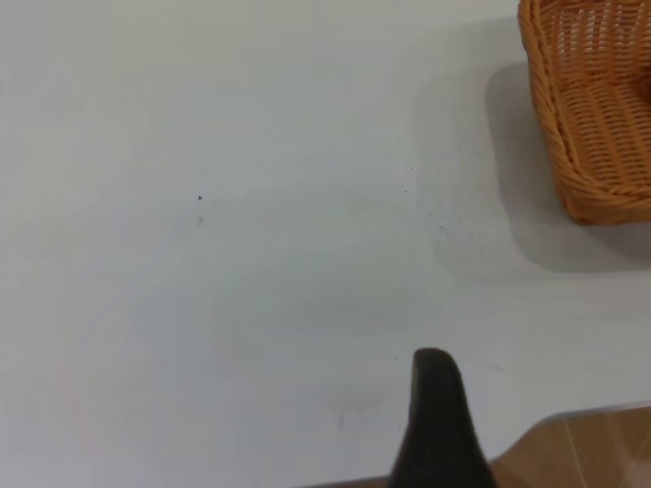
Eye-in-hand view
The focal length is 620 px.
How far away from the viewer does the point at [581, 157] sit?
Roughly 488 mm.
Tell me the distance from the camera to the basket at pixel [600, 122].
Roughly 502 mm.
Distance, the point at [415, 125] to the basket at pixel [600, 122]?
Roughly 146 mm.
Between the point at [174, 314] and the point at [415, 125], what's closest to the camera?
The point at [174, 314].
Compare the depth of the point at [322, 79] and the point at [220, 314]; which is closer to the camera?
The point at [220, 314].
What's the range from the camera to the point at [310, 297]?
Roughly 455 mm.
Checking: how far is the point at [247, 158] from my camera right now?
Roughly 514 mm.
